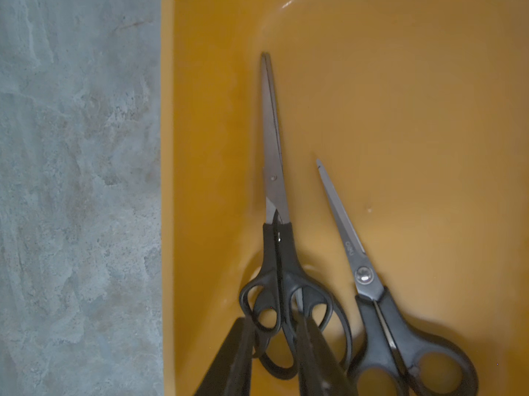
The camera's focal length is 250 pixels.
Query: Would a person facing the camera need to reach to their left to get the storage box at pixel (429, 108)?
Result: yes
Query: In the picture, is moving to the storage box at pixel (429, 108) from the centre a move towards or away from the left edge?
Result: away from
